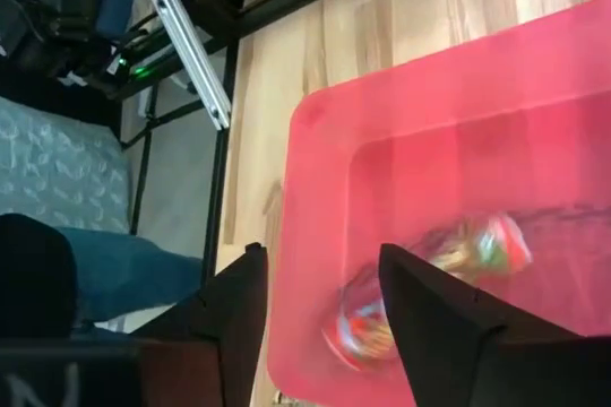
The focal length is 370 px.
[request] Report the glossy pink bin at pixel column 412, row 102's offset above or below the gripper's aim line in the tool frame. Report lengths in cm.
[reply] 3.1 up
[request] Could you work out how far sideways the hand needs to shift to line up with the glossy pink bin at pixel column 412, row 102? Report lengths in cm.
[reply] 6.5 to the right
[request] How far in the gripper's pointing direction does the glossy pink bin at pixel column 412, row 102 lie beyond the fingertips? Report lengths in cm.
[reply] 15.3
